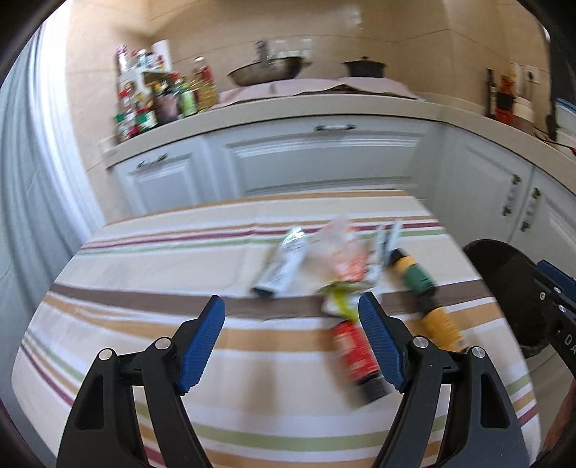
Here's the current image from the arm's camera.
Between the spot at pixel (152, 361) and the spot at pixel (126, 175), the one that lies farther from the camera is the spot at pixel (126, 175).
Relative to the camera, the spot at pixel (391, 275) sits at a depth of 22.6 centimetres.
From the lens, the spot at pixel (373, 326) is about 9.3 centimetres away.
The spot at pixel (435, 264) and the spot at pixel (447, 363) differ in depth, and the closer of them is the spot at pixel (447, 363).
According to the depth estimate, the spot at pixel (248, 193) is 71.7 centimetres from the camera.
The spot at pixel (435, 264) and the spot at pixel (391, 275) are 6.5 centimetres apart.
